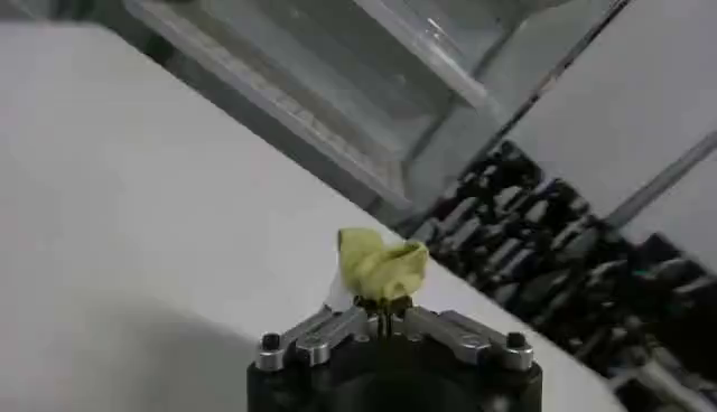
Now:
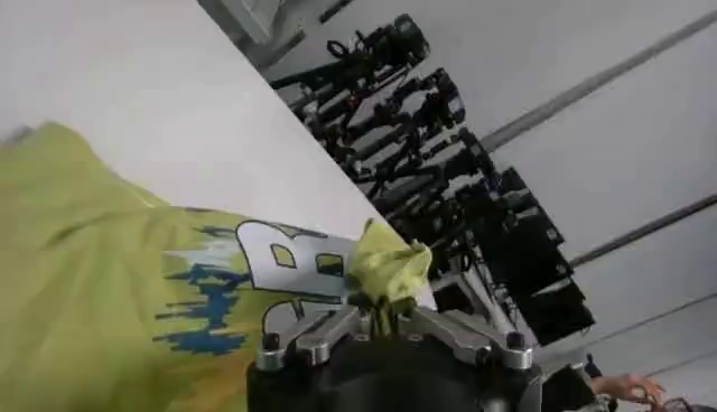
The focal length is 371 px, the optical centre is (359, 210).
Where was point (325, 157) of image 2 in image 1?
[495, 309]
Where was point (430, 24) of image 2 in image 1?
[527, 132]
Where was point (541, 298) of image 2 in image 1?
out of view
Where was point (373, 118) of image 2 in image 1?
[503, 236]
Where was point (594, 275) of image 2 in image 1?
out of view
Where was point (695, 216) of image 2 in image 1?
out of view
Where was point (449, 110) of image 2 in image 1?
[572, 209]
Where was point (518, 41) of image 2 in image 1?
[620, 120]
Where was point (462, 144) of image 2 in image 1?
[595, 232]
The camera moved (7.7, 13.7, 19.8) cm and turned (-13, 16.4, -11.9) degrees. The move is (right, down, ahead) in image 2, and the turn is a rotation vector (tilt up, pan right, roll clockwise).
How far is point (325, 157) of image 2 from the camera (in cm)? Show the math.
In image 1: (495, 309)
Lens distortion: small
With the camera's turn undone = (495, 309) rotated by (13, -16.4, 11.9) degrees = (368, 233)
Disparity in y = 233 - 157 = 76 px
Pixels from centre = 233 - 210 = 23 px
Depth = (focal length * move down - pixels from centre * move ahead) / disparity = (371 * 13.7 - 23 * 19.8) / 76 = (5082.7 - 455.4) / 76 = 4627.3 / 76 = 60.9 cm
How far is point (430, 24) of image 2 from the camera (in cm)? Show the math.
In image 1: (527, 132)
Lens distortion: small
With the camera's turn undone = (527, 132) rotated by (13, -16.4, 11.9) degrees = (438, 76)
Disparity in y = 76 - 24 = 52 px
Pixels from centre = 76 - 210 = -134 px
Depth = (focal length * move down - pixels from centre * move ahead) / disparity = (371 * 13.7 - (-134) * 19.8) / 52 = (5082.7 - (-2653.2)) / 52 = 7735.9 / 52 = 148.8 cm
